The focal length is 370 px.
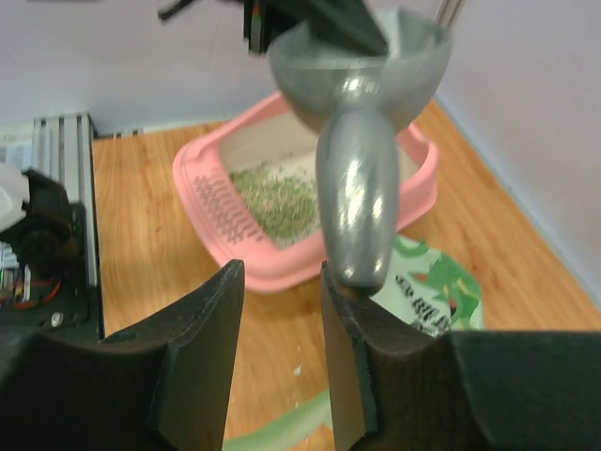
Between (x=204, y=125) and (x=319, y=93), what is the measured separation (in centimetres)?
59.9

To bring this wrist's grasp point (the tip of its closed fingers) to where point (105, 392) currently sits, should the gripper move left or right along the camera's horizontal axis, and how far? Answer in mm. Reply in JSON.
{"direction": "left", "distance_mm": 19}

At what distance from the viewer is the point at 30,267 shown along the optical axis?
0.45 metres

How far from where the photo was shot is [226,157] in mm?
592

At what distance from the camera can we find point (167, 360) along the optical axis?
0.06m

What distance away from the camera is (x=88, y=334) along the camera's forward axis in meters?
0.47

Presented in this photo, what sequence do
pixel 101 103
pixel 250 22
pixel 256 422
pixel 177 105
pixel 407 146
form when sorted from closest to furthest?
pixel 250 22 → pixel 256 422 → pixel 407 146 → pixel 101 103 → pixel 177 105

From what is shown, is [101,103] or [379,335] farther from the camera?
[101,103]

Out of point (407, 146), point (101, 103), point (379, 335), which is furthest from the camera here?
point (101, 103)

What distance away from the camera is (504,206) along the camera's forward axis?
664mm

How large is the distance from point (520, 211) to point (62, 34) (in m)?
0.82

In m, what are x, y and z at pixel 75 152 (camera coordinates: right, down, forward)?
(-0.388, -0.123, 0.631)

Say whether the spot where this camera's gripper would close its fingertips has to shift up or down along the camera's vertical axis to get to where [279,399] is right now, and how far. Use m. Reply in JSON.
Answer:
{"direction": "down", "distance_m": 0.200}

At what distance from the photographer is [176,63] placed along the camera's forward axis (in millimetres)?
657

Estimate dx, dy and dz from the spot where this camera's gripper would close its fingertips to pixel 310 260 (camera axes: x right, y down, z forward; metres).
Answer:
(0.022, 0.027, 0.304)

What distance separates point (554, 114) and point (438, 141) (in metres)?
0.20

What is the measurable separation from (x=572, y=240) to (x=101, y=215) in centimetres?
77.3

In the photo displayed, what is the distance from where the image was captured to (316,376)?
471mm

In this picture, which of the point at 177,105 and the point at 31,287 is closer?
the point at 31,287

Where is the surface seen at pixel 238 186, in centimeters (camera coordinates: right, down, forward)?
(-10.1, -6.2, 62.0)

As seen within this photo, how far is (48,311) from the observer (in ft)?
1.55

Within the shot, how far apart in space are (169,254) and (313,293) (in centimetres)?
22.2

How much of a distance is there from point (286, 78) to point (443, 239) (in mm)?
524

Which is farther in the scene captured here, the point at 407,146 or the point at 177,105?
the point at 177,105

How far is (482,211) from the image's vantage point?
25.63 inches

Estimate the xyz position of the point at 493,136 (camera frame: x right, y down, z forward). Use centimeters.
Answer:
(38.9, -17.2, 72.0)

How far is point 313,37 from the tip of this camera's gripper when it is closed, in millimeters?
151
